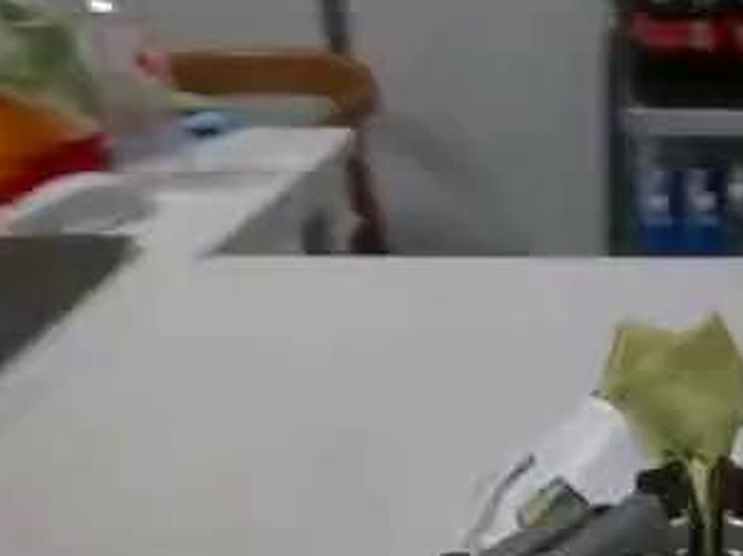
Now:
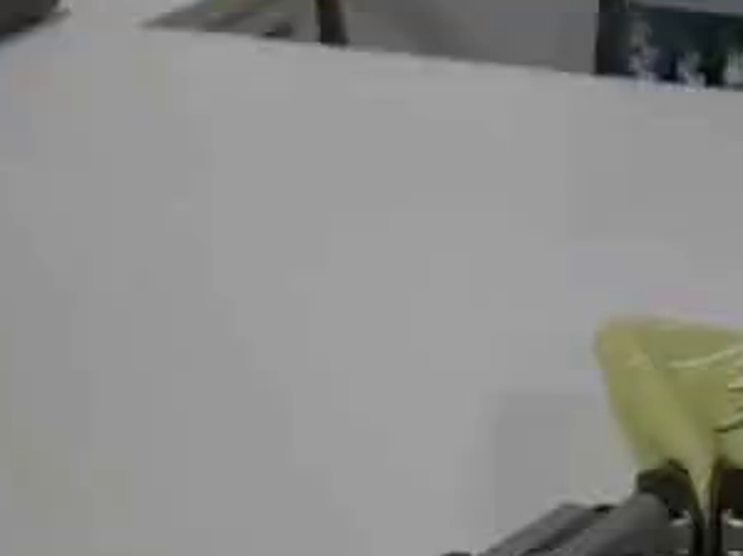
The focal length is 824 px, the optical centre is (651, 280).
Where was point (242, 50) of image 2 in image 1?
[292, 270]
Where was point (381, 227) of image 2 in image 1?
[436, 457]
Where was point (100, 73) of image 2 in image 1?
[177, 314]
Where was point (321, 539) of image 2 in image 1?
out of view
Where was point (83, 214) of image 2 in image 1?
[183, 476]
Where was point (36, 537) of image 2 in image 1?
out of view
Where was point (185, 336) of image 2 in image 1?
out of view
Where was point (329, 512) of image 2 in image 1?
out of view
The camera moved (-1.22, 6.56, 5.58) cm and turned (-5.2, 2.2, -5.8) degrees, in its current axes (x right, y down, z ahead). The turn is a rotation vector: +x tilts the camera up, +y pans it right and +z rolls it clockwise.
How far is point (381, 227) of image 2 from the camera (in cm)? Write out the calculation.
Match in image 1: (436, 457)
Lens distortion: small
Without the rotation = (436, 457) rotated by (5.2, -2.2, 5.8) degrees = (392, 358)
Parallax in y = 358 - 227 = 131 px
Pixels from centre = 358 - 280 = 78 px
Depth = (focal length * move down - pixels from centre * move ahead) / parallax = (824 * 6.56 - 78 * 5.58) / 131 = (5405.44 - 435.24) / 131 = 4970.2 / 131 = 37.9 cm
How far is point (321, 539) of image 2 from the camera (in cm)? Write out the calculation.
Match in image 1: out of view, so can't triangulate
Depth: about 22.4 cm
